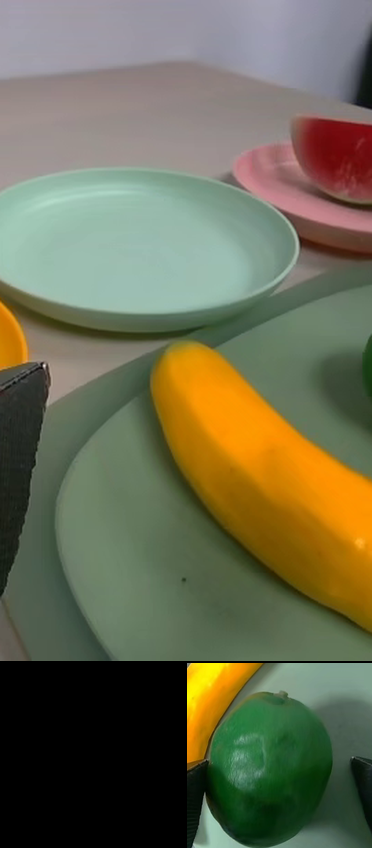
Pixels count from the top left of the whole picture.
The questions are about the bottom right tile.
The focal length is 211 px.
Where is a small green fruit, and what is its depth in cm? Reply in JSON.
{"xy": [269, 769], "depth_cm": 7.1}
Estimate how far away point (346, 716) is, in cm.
11.3
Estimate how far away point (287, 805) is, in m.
0.07
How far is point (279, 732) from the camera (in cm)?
7.4
